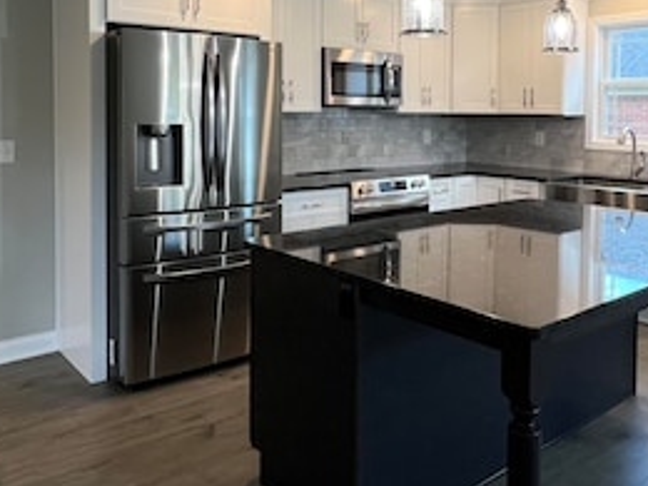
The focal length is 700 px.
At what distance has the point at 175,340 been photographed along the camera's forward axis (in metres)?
3.65

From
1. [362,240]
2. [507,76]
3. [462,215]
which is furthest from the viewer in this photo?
[507,76]

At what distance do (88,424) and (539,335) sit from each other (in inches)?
90.8

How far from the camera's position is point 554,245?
251cm

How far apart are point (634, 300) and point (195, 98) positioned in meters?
2.34

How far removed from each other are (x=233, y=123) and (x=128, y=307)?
3.41 feet

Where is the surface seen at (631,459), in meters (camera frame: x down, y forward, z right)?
(0.82, 2.84, 1.21)

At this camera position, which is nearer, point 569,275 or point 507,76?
point 569,275

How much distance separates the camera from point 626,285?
1.97 meters

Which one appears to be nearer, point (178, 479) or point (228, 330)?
point (178, 479)

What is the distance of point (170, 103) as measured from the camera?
135 inches

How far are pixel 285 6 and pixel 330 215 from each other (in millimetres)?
1394

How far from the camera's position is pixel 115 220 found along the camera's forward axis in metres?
3.45

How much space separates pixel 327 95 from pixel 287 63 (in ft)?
1.23

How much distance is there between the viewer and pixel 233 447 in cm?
304

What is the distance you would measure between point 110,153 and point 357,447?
1948 mm

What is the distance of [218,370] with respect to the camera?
3.87 m

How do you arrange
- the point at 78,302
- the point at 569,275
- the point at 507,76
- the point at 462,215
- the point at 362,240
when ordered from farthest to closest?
the point at 507,76 → the point at 78,302 → the point at 462,215 → the point at 362,240 → the point at 569,275

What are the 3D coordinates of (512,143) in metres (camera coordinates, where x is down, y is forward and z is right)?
(-0.85, 5.72, 1.58)

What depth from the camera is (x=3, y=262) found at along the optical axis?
390cm

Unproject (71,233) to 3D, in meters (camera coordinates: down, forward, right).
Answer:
(-0.08, 3.79, -1.32)

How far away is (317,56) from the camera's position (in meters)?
4.61

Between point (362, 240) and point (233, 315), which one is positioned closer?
point (362, 240)
